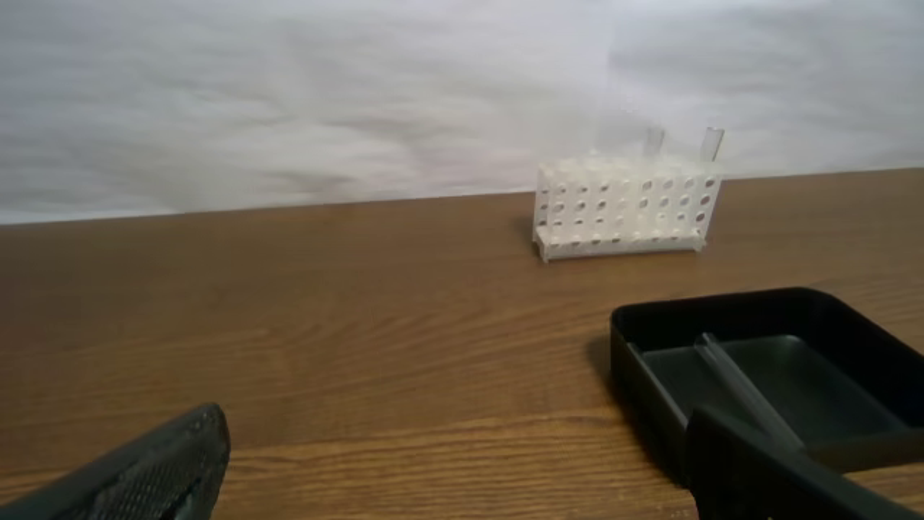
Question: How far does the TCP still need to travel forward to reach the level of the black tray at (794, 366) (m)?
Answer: About 0.22 m

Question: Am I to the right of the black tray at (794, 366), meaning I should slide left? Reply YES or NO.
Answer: NO

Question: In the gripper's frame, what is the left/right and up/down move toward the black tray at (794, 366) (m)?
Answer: 0.24 m right / 0.15 m down

